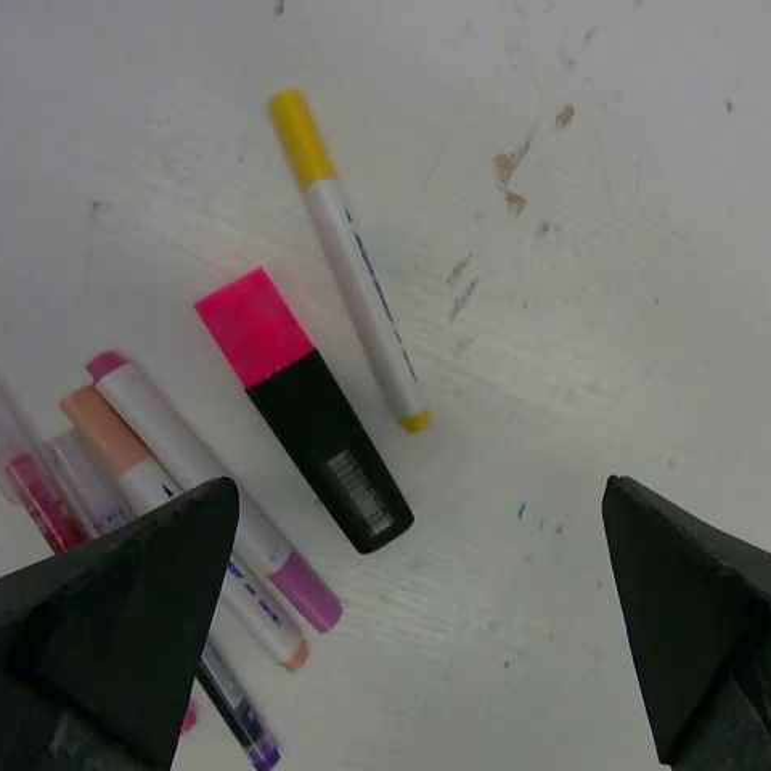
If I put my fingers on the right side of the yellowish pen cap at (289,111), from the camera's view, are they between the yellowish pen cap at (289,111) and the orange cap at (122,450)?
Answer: no
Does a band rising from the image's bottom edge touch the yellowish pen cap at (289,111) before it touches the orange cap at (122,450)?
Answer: no
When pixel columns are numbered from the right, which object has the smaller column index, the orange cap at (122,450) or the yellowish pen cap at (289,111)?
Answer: the yellowish pen cap
